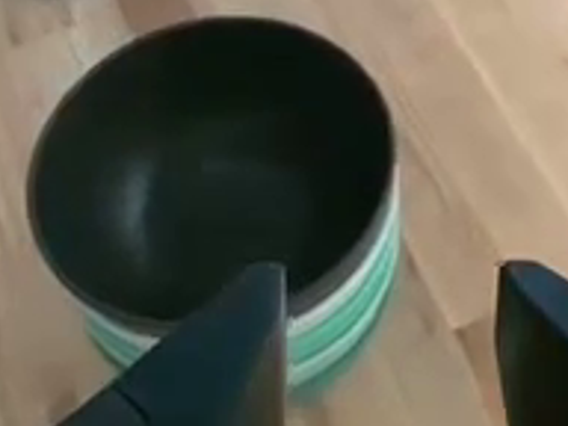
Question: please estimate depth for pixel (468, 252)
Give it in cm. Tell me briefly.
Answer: 53.2 centimetres.

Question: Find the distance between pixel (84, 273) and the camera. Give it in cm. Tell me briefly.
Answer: Around 40.8 centimetres.

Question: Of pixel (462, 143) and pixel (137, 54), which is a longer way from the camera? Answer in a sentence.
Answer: Pixel (462, 143) is farther.

